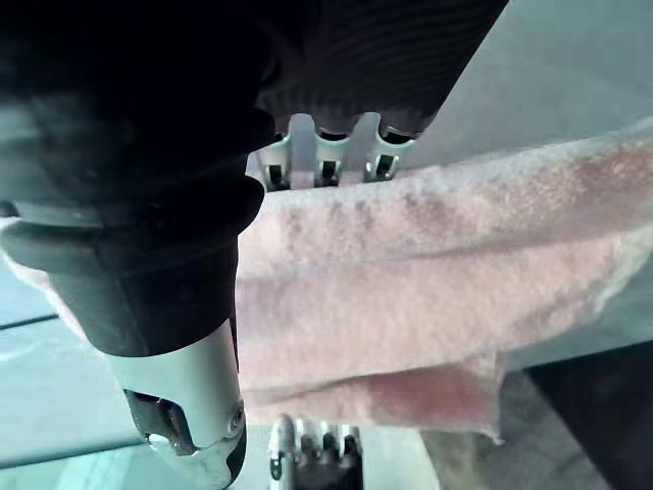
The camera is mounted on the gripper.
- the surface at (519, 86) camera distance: 21.0 cm
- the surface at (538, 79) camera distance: 20.8 cm
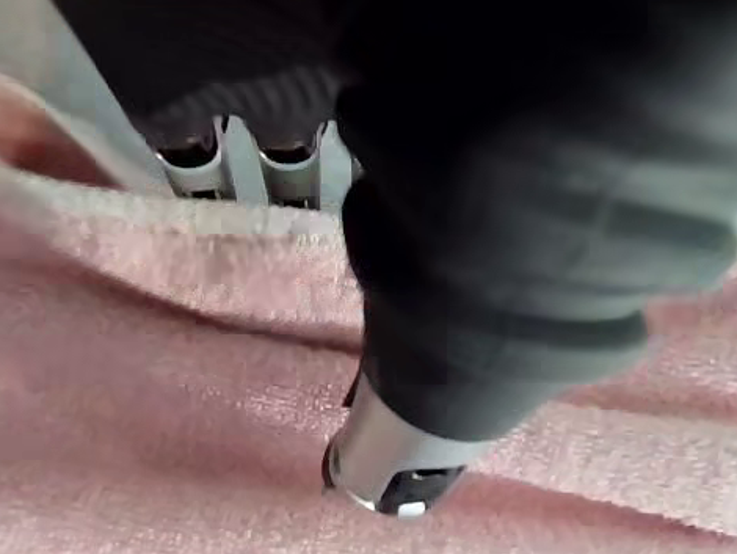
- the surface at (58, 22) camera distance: 17.6 cm
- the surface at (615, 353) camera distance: 6.8 cm
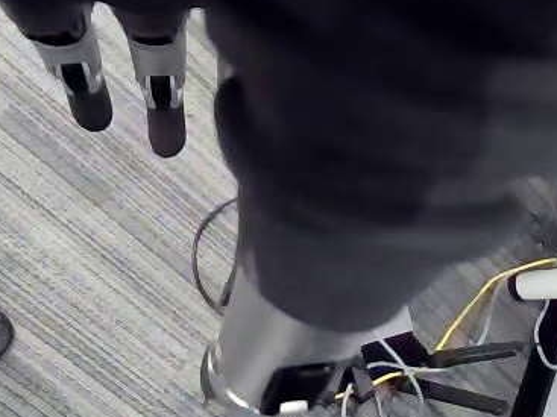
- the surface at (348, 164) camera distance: 7.4 cm
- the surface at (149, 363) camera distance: 60.6 cm
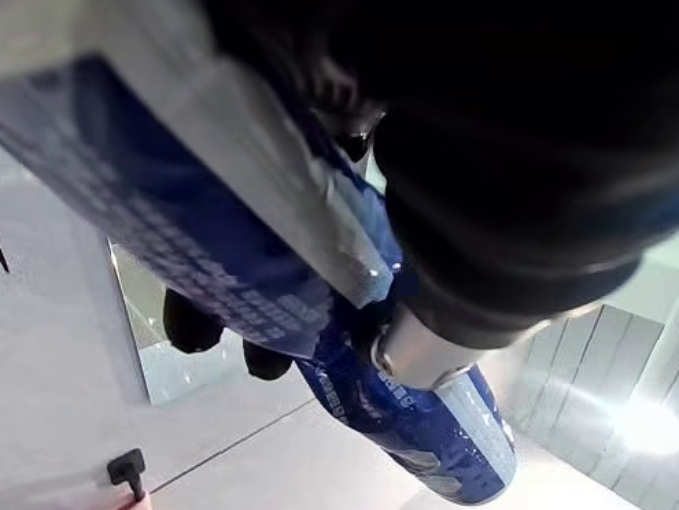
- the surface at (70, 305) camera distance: 55.6 cm
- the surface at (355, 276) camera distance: 9.3 cm
